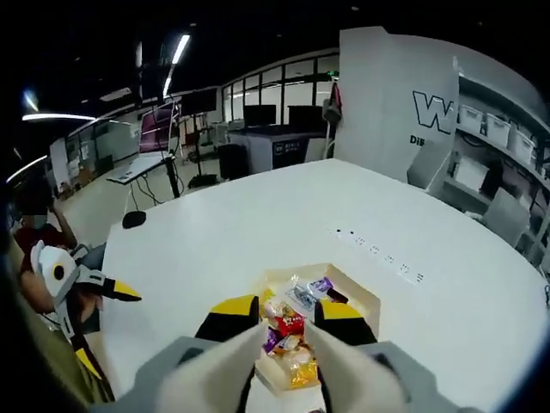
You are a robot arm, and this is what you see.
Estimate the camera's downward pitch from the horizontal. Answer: Approx. 29°.
